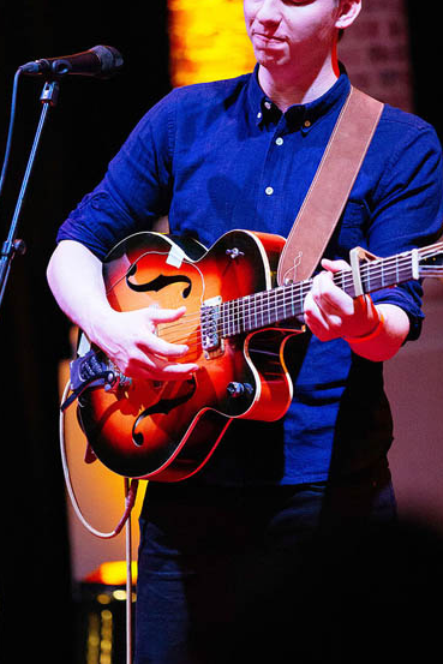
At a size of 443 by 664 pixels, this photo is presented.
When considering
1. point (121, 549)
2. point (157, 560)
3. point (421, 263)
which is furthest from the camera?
point (121, 549)

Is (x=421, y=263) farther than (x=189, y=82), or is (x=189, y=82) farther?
(x=189, y=82)

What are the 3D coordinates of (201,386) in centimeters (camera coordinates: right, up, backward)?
(-4, -11, -483)

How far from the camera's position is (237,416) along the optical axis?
4.59 metres

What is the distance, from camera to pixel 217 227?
5.06 m

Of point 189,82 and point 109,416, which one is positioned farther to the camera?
point 189,82

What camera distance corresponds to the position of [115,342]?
16.3 ft

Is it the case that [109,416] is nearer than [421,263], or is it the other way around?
[421,263]

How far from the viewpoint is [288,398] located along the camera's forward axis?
15.1 ft

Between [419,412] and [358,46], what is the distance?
161 centimetres

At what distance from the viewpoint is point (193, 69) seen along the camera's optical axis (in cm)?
846

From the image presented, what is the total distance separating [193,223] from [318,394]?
0.56m

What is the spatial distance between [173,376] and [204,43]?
3.83 metres

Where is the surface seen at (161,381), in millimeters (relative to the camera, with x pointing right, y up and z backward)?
(-131, -108, -5000)

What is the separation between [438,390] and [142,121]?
9.58 feet

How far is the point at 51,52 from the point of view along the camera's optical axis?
7720mm

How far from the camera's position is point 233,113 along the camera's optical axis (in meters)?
5.21

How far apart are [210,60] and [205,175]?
136 inches

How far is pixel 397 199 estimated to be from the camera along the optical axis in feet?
15.4

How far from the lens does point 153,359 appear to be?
15.9 ft

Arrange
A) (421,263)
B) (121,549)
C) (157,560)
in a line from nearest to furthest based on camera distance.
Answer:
1. (421,263)
2. (157,560)
3. (121,549)

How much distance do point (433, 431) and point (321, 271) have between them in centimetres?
343

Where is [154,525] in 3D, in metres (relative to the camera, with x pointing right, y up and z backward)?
(-0.15, -0.43, -5.06)
